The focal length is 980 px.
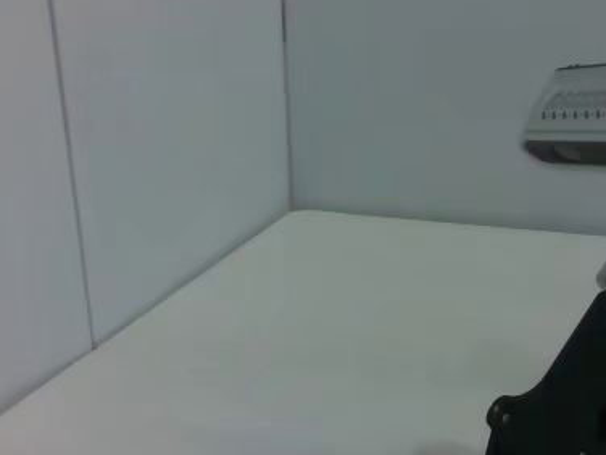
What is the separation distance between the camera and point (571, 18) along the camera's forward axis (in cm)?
91.1

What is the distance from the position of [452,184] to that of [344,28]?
0.191m

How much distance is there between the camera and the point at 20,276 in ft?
2.191

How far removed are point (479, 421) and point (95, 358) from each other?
0.953 ft

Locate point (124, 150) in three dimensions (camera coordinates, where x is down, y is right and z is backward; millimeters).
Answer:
(-59, -137, -764)

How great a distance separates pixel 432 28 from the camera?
958 millimetres

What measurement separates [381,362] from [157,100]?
0.279m

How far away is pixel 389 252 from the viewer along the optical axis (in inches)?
37.26

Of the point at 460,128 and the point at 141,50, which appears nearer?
the point at 141,50

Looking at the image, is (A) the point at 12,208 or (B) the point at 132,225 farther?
(B) the point at 132,225

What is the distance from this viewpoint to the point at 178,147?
838mm

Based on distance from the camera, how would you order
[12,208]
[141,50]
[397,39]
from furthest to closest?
1. [397,39]
2. [141,50]
3. [12,208]

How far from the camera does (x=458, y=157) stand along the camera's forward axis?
99.3 cm

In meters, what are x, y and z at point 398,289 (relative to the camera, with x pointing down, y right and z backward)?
(0.054, 0.084, -0.856)

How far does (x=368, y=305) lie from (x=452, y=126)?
251 millimetres

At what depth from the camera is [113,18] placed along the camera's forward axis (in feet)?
2.410

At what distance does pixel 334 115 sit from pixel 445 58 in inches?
5.13

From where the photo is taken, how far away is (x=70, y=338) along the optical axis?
0.727 metres

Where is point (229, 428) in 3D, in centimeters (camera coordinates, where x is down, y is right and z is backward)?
(13.1, -4.8, -63.5)

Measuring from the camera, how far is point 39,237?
68.3 cm

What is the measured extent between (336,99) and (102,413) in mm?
473

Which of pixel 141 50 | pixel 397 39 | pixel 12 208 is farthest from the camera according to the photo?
pixel 397 39

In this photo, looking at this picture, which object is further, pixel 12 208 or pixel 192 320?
pixel 192 320
